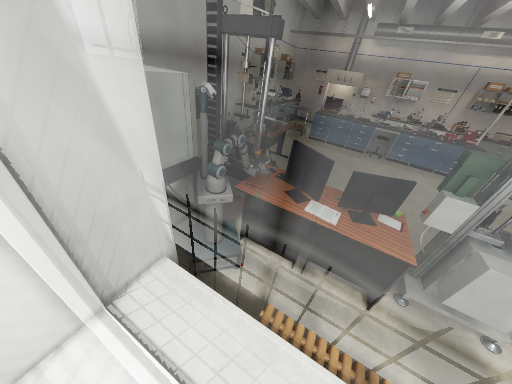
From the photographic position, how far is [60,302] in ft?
2.140

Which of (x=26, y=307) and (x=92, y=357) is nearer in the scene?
(x=26, y=307)

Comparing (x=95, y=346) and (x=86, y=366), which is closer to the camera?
(x=86, y=366)

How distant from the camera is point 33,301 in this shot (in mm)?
580

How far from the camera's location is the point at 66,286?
23.34 inches

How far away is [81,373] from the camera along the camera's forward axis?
0.656m

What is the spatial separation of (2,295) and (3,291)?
0.013 metres

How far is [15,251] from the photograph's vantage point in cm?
50.1

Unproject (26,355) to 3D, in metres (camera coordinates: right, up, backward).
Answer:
(-0.777, -0.554, -0.620)

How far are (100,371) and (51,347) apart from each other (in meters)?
0.212

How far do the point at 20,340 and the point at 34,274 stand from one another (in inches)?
9.59

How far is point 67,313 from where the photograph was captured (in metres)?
0.689

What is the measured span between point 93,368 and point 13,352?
0.239 meters

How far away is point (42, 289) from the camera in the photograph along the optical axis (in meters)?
0.590

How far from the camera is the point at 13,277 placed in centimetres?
51.8

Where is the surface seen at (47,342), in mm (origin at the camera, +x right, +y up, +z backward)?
(-756, -546, -664)

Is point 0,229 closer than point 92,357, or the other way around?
point 0,229

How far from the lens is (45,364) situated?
2.174 feet

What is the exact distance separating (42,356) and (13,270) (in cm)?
42.2

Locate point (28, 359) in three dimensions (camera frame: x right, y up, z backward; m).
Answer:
(-0.783, -0.576, -0.630)

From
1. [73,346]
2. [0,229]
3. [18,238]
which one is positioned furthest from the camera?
[73,346]

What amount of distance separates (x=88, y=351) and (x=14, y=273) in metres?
0.429

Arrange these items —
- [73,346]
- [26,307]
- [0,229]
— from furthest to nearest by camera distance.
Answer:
1. [73,346]
2. [26,307]
3. [0,229]
